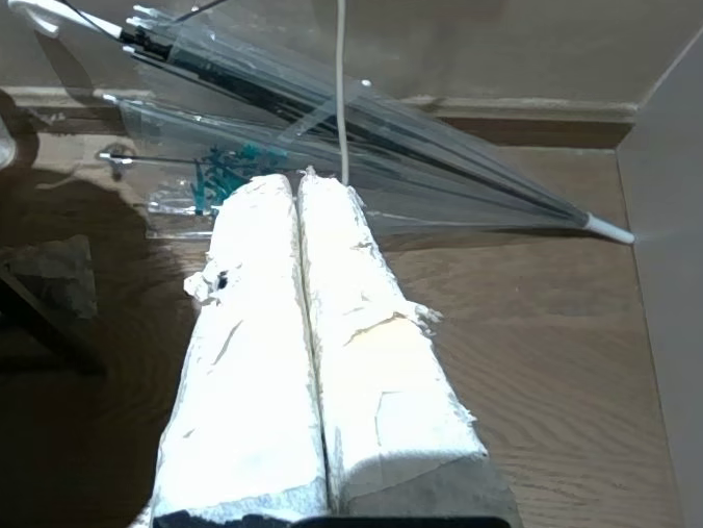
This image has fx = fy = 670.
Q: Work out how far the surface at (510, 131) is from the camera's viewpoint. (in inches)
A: That's 34.0 inches.
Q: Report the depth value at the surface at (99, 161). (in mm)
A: That's 811 millimeters.
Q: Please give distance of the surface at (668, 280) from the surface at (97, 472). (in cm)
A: About 64.3 centimeters.
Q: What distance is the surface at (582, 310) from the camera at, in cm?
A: 81.6 centimeters from the camera.
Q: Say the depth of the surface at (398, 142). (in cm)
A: Its depth is about 71.7 centimeters.
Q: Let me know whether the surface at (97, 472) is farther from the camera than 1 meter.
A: no
